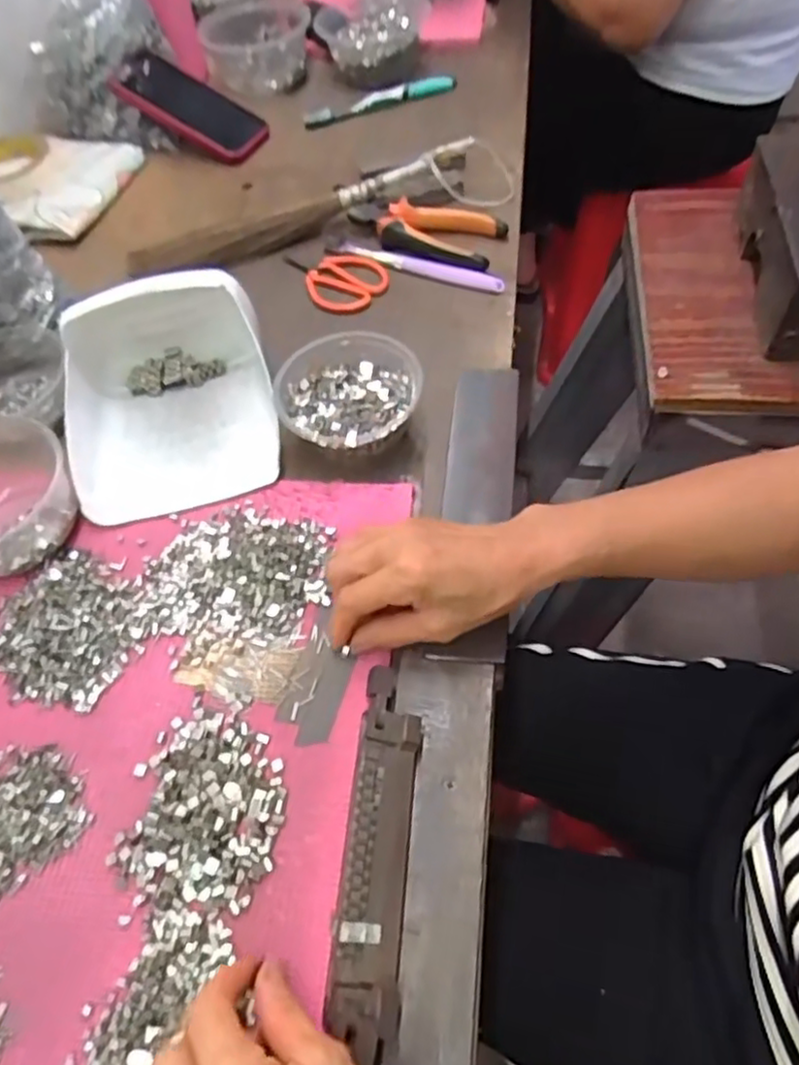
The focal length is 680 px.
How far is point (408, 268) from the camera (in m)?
0.62
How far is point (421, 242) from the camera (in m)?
0.63
